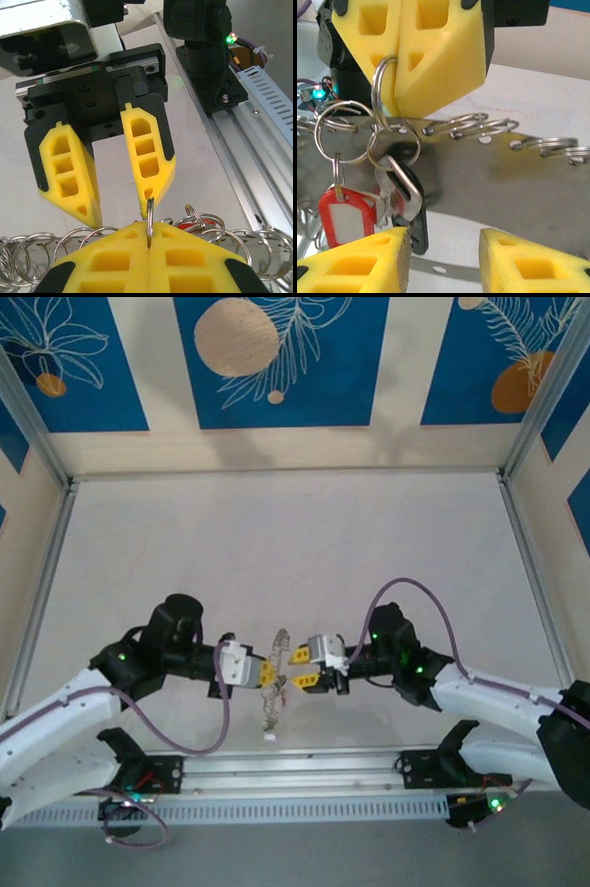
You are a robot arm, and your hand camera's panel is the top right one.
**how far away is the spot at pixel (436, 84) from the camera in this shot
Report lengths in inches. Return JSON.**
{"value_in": 3.3}

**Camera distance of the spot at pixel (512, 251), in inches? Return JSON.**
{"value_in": 2.8}

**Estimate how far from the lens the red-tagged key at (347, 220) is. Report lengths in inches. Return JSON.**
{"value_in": 4.1}

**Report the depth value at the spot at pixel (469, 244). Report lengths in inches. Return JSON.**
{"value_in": 10.1}

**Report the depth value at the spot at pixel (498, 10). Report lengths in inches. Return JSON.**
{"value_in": 5.1}

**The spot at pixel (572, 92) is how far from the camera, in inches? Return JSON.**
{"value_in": 21.9}

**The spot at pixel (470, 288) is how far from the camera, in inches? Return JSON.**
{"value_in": 8.9}

